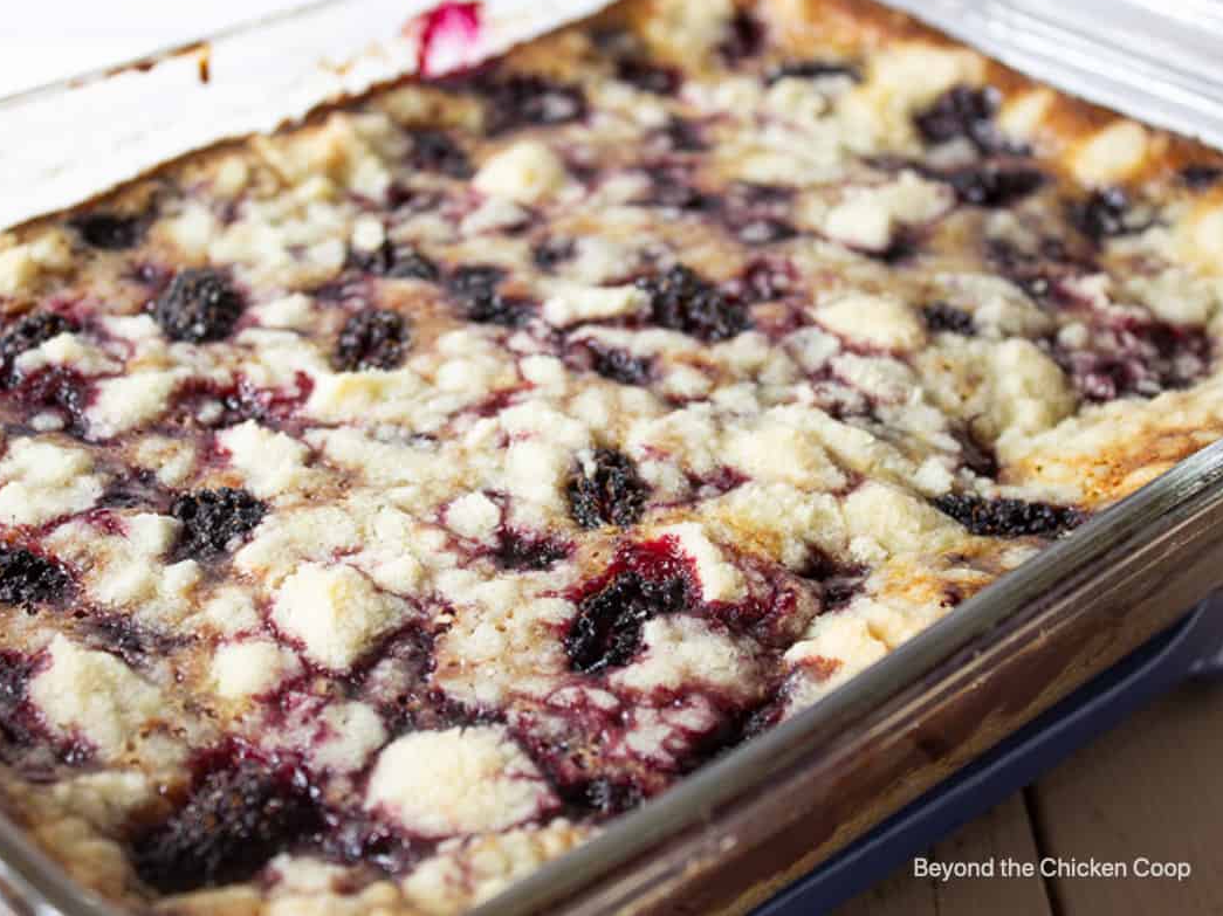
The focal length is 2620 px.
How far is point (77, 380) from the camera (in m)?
0.449
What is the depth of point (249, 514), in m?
0.417
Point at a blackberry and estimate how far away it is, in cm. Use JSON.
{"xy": [227, 830], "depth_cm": 35.6}
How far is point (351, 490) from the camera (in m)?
0.423
